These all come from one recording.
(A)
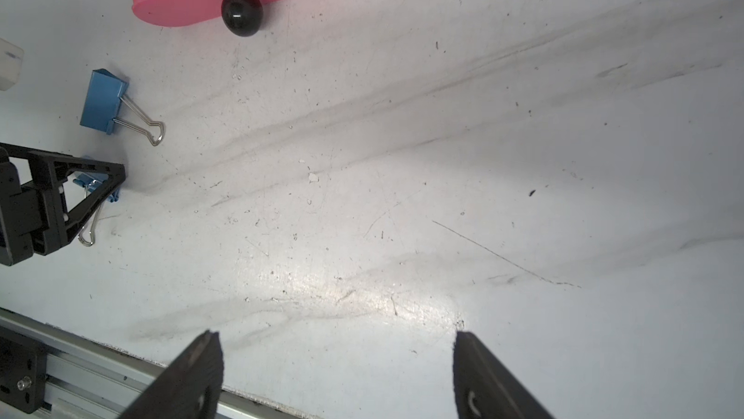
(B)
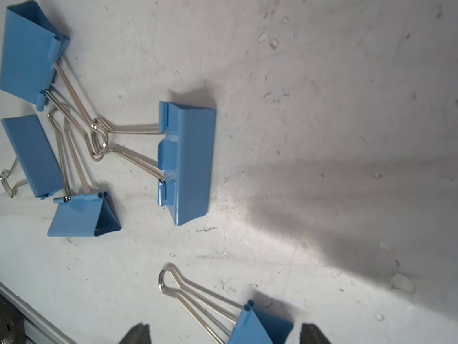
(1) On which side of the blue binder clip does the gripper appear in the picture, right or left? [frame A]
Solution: Right
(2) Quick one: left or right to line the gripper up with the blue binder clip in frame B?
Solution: Left
